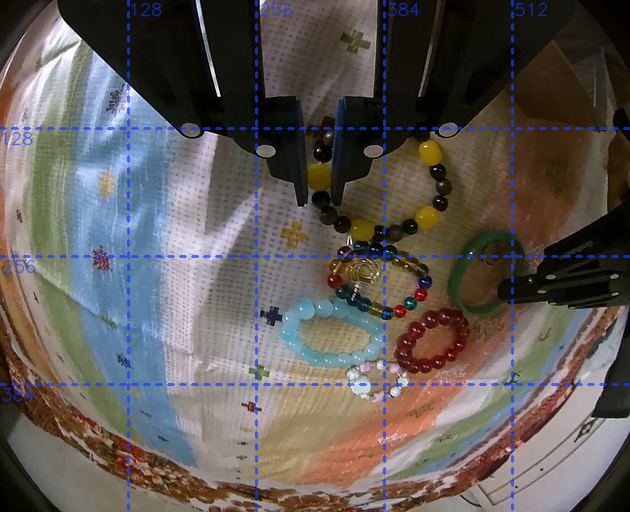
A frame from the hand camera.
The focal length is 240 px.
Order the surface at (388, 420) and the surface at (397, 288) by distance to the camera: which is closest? That's the surface at (397, 288).
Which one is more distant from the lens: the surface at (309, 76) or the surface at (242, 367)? Farther: the surface at (242, 367)
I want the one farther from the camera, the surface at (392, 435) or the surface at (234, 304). The surface at (392, 435) lies farther out.
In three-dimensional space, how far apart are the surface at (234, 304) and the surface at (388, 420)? About 22.3 centimetres, straight-line.
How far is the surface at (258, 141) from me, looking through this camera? It's about 6.8 centimetres away.
